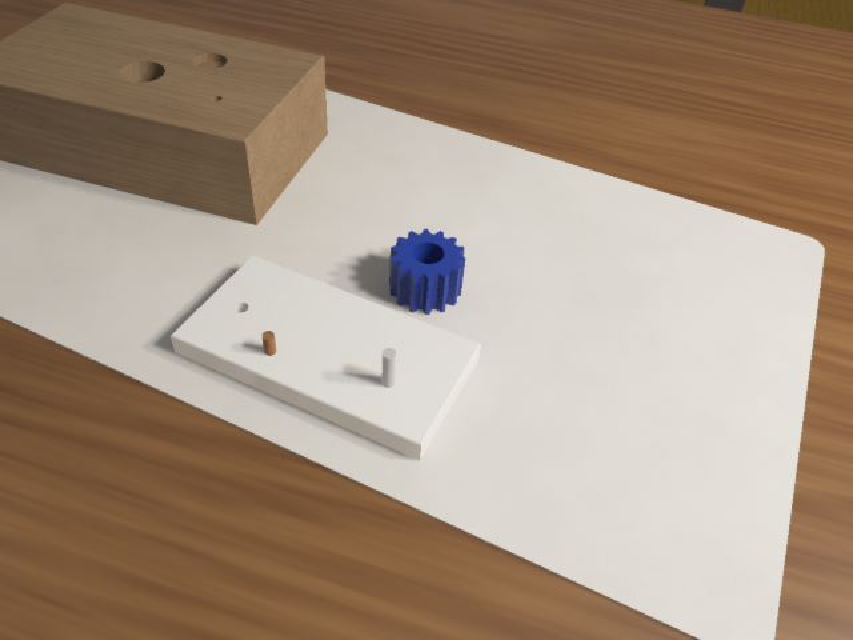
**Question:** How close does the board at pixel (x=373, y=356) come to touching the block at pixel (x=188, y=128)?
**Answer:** 3.1 cm.

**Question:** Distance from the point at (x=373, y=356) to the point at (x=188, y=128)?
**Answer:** 12.6 cm.

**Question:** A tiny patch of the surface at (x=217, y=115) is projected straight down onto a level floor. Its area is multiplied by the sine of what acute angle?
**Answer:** 90 deg.

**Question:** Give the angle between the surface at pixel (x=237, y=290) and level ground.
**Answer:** 0 deg.

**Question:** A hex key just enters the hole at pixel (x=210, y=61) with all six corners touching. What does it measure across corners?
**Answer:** 1.6 cm.

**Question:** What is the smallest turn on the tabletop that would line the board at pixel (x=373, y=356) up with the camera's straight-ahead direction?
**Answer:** 68 deg.

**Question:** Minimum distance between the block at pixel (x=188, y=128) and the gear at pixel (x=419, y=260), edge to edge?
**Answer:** 6.9 cm.

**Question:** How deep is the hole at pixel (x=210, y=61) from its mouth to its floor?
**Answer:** 0.4 cm.

